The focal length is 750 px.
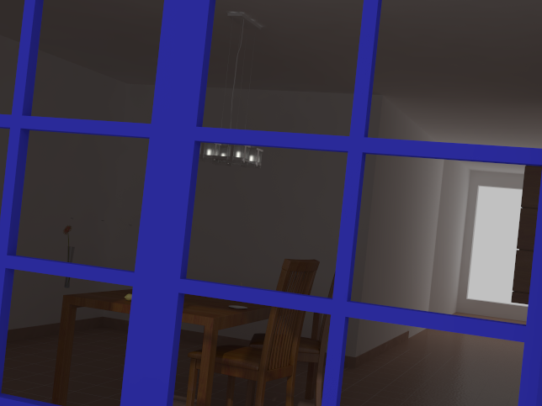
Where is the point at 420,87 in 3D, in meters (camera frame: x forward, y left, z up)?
(6.20, -1.25, 0.97)

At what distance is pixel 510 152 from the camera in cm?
140

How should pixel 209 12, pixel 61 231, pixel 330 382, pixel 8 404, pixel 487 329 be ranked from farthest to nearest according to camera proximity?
1. pixel 61 231
2. pixel 8 404
3. pixel 209 12
4. pixel 330 382
5. pixel 487 329

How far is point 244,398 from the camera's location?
17.1 feet

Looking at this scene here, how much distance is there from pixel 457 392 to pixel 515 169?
667 centimetres

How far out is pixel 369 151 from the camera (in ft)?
4.94

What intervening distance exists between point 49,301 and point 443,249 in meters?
6.09

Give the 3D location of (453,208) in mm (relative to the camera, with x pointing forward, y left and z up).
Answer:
(11414, -2823, -78)

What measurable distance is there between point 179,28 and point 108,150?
604 cm

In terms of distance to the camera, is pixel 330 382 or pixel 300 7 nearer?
pixel 330 382

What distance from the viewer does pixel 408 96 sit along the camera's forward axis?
21.9ft

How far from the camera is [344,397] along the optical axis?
551 centimetres

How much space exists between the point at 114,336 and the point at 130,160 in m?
1.78

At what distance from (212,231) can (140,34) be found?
2.40 meters

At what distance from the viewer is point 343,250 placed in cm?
151

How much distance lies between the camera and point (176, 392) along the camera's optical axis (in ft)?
17.0

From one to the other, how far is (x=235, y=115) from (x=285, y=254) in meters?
1.45

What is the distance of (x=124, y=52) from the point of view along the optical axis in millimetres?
6210

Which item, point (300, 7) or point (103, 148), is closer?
point (300, 7)

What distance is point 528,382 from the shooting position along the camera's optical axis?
136cm

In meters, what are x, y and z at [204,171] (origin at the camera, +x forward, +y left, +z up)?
(7.39, 0.64, 0.30)

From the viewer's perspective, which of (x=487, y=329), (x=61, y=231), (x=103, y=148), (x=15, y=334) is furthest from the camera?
(x=103, y=148)

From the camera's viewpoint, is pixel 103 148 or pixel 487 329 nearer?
pixel 487 329
